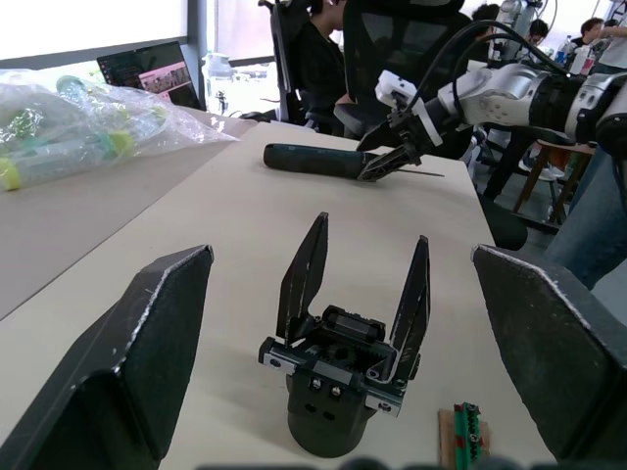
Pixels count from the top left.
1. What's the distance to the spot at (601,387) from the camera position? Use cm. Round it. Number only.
6
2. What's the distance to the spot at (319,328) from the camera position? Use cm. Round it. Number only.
21
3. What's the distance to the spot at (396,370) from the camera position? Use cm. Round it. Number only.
19
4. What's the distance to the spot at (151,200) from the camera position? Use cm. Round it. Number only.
43
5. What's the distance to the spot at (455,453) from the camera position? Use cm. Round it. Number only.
22
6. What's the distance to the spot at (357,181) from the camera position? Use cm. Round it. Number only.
55
